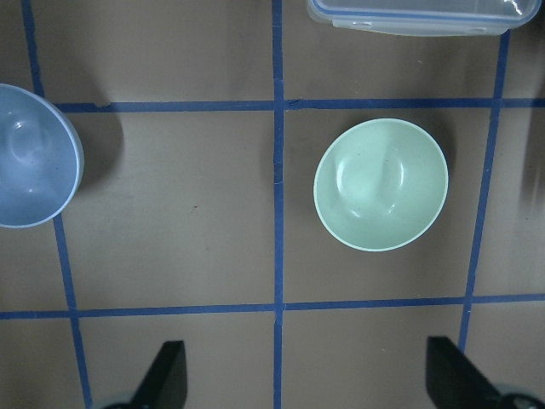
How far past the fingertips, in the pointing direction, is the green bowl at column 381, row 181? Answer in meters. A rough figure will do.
0.29 meters forward.
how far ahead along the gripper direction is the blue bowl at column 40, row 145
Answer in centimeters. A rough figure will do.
About 26 centimeters along the axis.
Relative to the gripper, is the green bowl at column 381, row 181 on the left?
No.
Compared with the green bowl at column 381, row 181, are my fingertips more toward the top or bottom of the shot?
The fingertips are closer to the bottom edge than the green bowl at column 381, row 181.
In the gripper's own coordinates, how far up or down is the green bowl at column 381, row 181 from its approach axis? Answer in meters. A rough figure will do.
Shift 0.05 meters up.
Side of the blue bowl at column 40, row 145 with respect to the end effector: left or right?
Left, as far as I can tell.
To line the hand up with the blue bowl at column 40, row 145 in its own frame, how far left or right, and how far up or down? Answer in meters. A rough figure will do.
It's 0.25 meters left and 0.09 meters up in the gripper's frame.
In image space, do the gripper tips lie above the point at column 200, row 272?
No.
